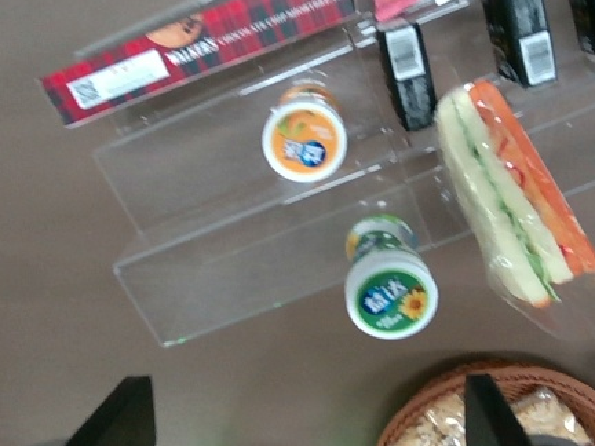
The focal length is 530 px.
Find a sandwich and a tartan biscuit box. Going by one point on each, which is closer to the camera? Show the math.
Sandwich: pixel (536, 248), depth ≈ 30.3 cm
Tartan biscuit box: pixel (306, 3), depth ≈ 37.3 cm
Depths: 30.3 < 37.3
Closer to the camera: sandwich
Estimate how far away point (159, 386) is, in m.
0.61
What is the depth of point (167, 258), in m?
0.40
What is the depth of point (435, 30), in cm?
47.9
